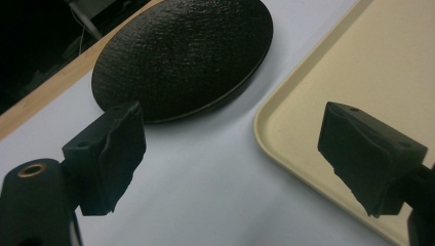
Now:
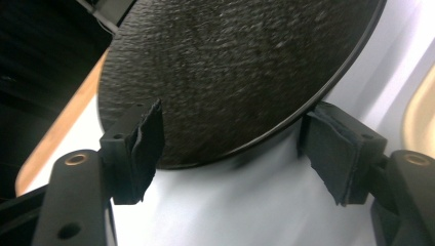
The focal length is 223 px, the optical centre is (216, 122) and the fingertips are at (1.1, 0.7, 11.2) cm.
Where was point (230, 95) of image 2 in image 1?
[185, 91]
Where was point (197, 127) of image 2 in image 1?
[162, 105]
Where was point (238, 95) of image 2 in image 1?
[189, 92]
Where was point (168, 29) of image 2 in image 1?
[153, 44]
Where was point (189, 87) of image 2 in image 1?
[161, 83]
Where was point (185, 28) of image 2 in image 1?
[164, 46]
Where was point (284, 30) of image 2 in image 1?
[221, 63]
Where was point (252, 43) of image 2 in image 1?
[204, 66]
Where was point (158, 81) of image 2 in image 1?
[140, 76]
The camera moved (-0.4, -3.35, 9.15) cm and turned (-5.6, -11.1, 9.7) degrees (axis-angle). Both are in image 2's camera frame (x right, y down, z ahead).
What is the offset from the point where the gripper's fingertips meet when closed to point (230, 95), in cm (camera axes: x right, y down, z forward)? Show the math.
Same point in image 1: (185, 91)
Lens distortion: small
Corrected for the turn = (185, 91) rotated by (5.6, 11.1, -9.7) degrees = (221, 71)
Shift in y = 71 - 95 = -24 px
Pixels from centre = 71 - 122 = -51 px
Depth = (focal length × move down - pixels from centre × move ahead) / shift = (223 × (-3.35) - (-51) × 9.15) / (-24) = (-747.05 - (-466.65)) / (-24) = -280.4 / (-24) = 11.7 cm
Right of the camera = (x - centre x) × depth / focal length = (230 - 216) × 11.7 / 223 = 0.7 cm
Down from the camera = (y - centre y) × depth / focal length = (95 - 122) × 11.7 / 223 = -1.4 cm
Offset = (right, down, depth) - fingertips = (0.7, -1.4, 11.7) - (1.1, 0.7, 11.2) = (-0.4, -2.1, 0.5) cm
Between the fingers? no
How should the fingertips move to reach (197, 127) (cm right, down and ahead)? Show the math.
Same point in image 1: (162, 105)
Lens distortion: small
Corrected for the turn = (162, 105) rotated by (5.6, 11.1, -9.7) degrees = (202, 89)
Shift in y = 89 - 127 = -38 px
Pixels from centre = 89 - 122 = -33 px
Depth = (focal length × move down - pixels from centre × move ahead) / shift = (223 × (-3.35) - (-33) × 9.15) / (-38) = (-747.05 - (-301.95)) / (-38) = -445.1 / (-38) = 11.7 cm
Right of the camera = (x - centre x) × depth / focal length = (197 - 216) × 11.7 / 223 = -1.0 cm
Down from the camera = (y - centre y) × depth / focal length = (127 - 122) × 11.7 / 223 = 0.3 cm
Offset = (right, down, depth) - fingertips = (-1.0, 0.3, 11.7) - (1.1, 0.7, 11.2) = (-2.1, -0.4, 0.5) cm
Between the fingers? maybe
